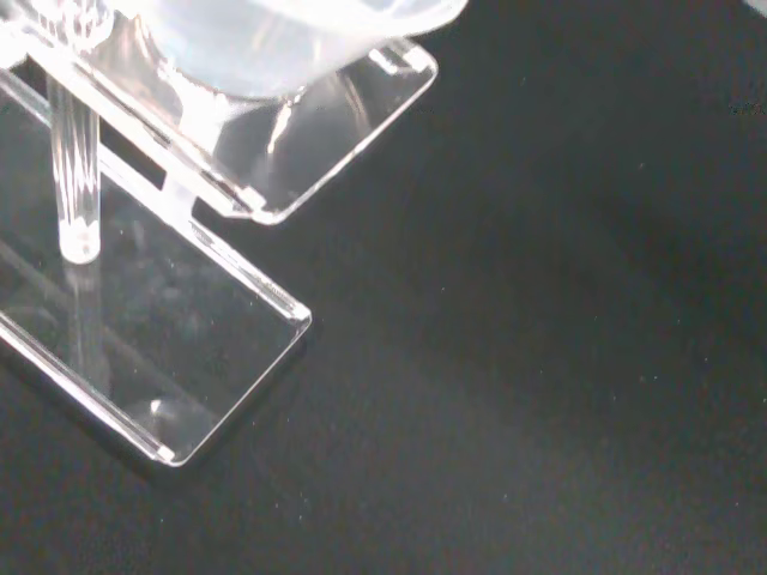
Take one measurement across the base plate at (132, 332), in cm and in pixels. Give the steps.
True size ≈ 9.9 cm
Edge pixels: (23, 354), (159, 193)
Size in pixels = √((159 − 23)² + (354 − 193)²) = 211 px
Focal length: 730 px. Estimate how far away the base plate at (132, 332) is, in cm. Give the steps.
Distance = focal length × true size ÷ size in pixels = 730 × 9.9 ÷ 211 = 34.3 cm
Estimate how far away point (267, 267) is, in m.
0.364
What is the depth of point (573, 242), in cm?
43.9
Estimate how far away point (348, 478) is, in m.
0.326
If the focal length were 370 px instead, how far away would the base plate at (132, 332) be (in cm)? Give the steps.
Distance = focal length × true size ÷ size in pixels = 370 × 9.9 ÷ 211 = 17.4 cm
